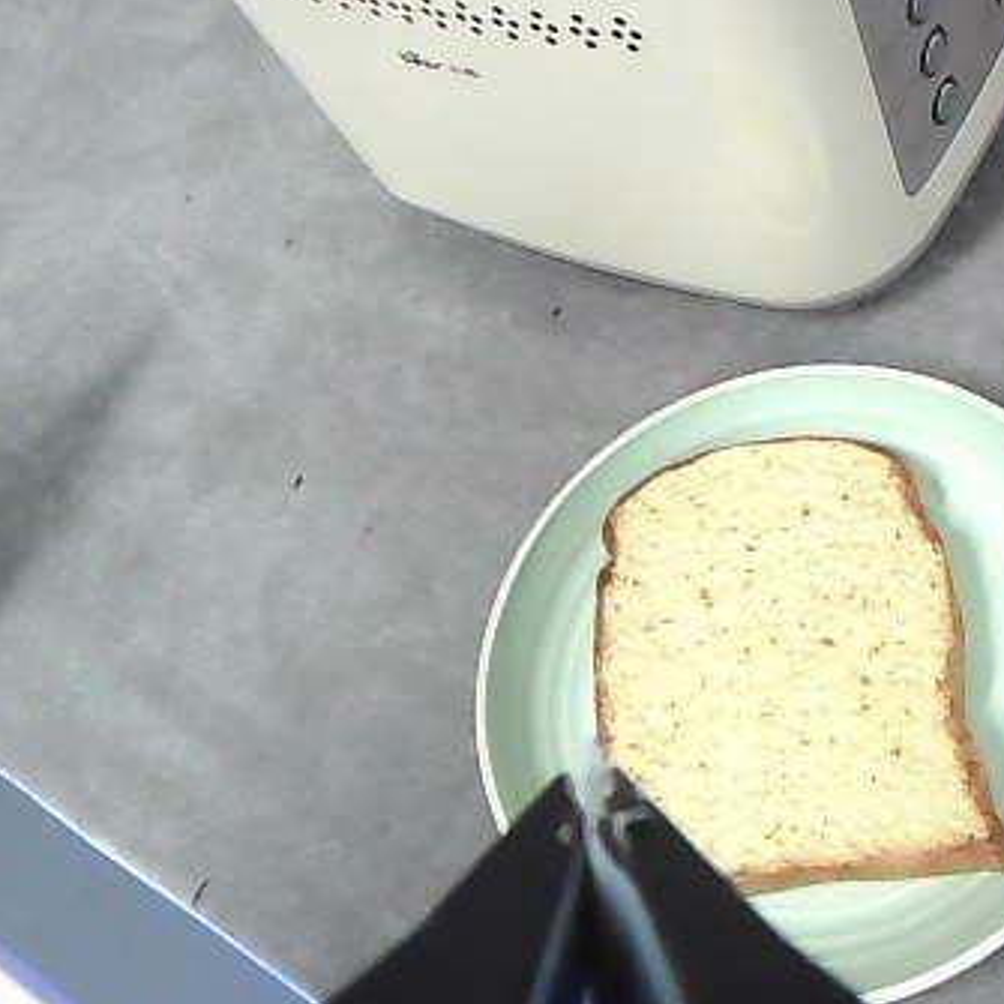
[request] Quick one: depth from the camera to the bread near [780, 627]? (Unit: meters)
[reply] 0.408
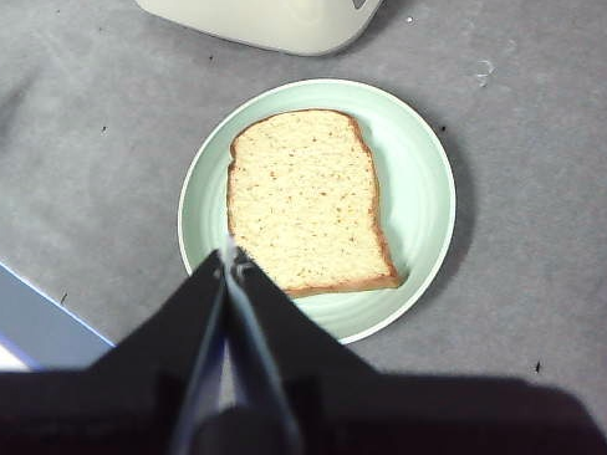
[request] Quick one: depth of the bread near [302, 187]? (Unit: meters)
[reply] 0.410
